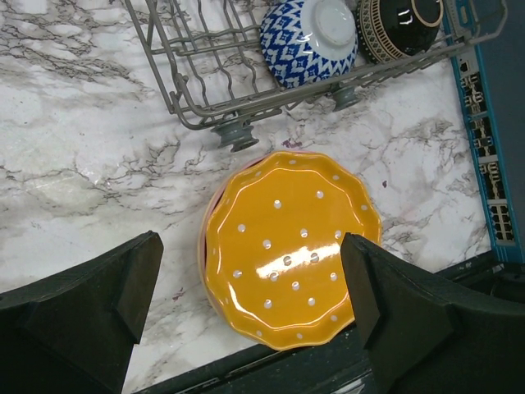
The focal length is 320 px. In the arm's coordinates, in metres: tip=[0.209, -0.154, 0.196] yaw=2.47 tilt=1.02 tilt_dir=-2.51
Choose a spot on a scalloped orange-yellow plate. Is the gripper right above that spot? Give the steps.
Scalloped orange-yellow plate: at (281, 217)
Where the gripper would land: (182, 235)
Offset right in the image ≈ 0.094 m
Offset up in the image ≈ 0.018 m
Image right, in the arm's axes = (cos(yaw), sin(yaw)) = (cos(2.47), sin(2.47)) = (-0.783, 0.622)
Image up, in the arm's axes = (-sin(yaw), cos(yaw)) = (-0.622, -0.783)
Move = offset right * image right + offset up * image up = 0.094 * (-0.783, 0.622) + 0.018 * (-0.622, -0.783) = (-0.085, 0.044) m
Goal = tip + move = (0.209, -0.154) + (-0.085, 0.044) = (0.124, -0.110) m
Distance to move = sqrt((-0.085)^2 + 0.044^2) = 0.096 m
Lined up (within 0.02 m)? 0.096 >= 0.02, so no
